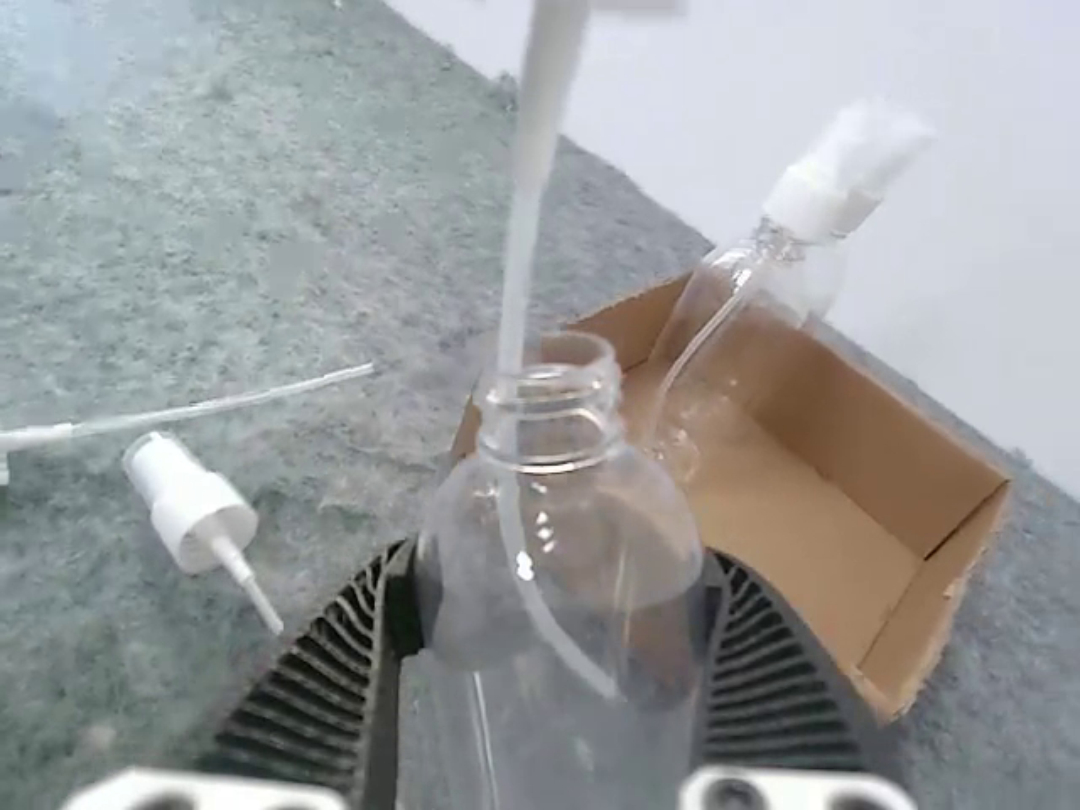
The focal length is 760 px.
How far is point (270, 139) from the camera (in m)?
0.39
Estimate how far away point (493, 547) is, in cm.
11.0
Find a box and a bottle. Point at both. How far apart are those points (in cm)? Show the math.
Box: at (841, 496), depth ~ 33.0 cm
Bottle: at (561, 591), depth ~ 10.8 cm
Difference across the image ~ 12.4 cm
Depth difference = 33.0 - 10.8 = 22.2 cm
Distance = sqrt(difference across the image**2 + depth difference**2) = sqrt(12.4**2 + 22.2**2) = 25.4 cm
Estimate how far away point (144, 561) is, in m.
0.21
